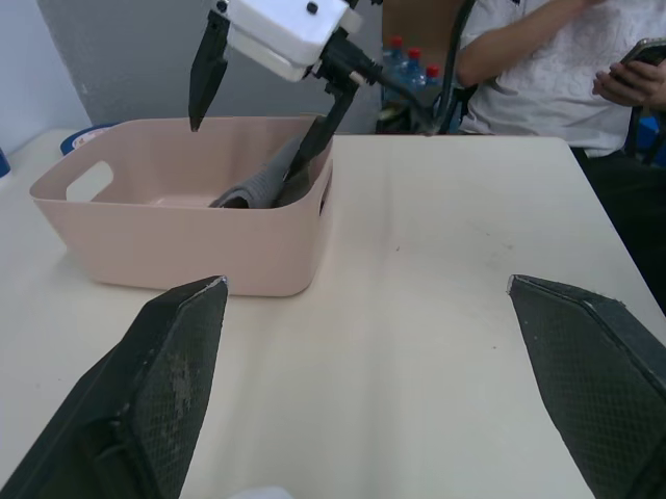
Is pixel (x=307, y=19) more distant from the camera than 0.1 m?
A: No B: Yes
B
Is pixel (x=533, y=18) more distant from the camera than 0.3 m?
A: Yes B: No
A
Is pixel (x=497, y=229) more distant from the camera than 0.5 m?
A: Yes B: No
B
Is pixel (x=353, y=452) more distant from the camera than 0.56 m?
A: No B: Yes
A
Is pixel (x=479, y=237) more distant from the camera than 0.8 m?
A: No B: Yes
A
Is pixel (x=82, y=109) more distant from the camera than 0.34 m?
A: No B: Yes
B
